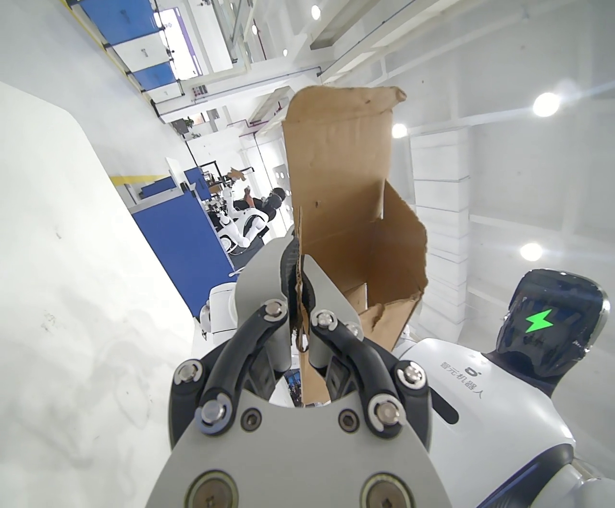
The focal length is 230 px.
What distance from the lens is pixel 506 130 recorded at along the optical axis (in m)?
2.799

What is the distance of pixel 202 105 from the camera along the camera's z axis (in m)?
5.275

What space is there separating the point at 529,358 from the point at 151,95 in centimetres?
685.4

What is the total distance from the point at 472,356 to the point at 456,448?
166mm

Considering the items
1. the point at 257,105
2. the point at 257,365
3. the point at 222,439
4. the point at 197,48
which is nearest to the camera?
the point at 222,439

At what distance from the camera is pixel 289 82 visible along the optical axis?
17.592ft

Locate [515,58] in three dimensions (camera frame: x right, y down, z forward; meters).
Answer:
(2.539, -2.362, 2.363)

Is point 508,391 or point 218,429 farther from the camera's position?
point 508,391

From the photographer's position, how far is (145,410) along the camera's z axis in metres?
0.321

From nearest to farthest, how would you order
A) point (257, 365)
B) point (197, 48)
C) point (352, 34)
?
1. point (257, 365)
2. point (352, 34)
3. point (197, 48)

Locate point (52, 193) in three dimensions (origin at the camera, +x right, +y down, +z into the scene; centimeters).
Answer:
(-36.5, -9.8, 31.3)

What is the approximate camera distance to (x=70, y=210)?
34.4 cm

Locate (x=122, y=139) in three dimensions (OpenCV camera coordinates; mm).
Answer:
(-2225, -1504, 2752)

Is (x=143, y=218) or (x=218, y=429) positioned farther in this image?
(x=143, y=218)

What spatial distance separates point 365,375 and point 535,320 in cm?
59.5

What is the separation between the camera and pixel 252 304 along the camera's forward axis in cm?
9.8

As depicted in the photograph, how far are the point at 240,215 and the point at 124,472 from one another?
241.6cm

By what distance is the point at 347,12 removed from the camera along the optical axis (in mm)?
3610

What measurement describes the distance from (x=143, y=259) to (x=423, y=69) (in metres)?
4.754

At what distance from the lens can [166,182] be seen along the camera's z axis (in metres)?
2.915

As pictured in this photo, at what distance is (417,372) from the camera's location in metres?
0.071

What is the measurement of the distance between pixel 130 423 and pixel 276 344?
0.339 meters

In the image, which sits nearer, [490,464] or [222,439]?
[222,439]
